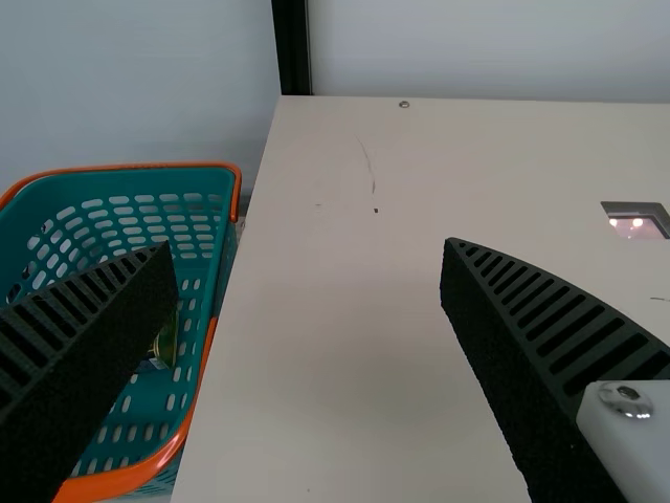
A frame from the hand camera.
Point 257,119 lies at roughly 647 mm from the camera.
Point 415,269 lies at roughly 364 mm from the camera.
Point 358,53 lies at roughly 563 mm from the camera.
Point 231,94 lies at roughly 617 mm from the camera.
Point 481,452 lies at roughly 264 mm from the camera.
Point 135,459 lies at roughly 466 mm from the camera.
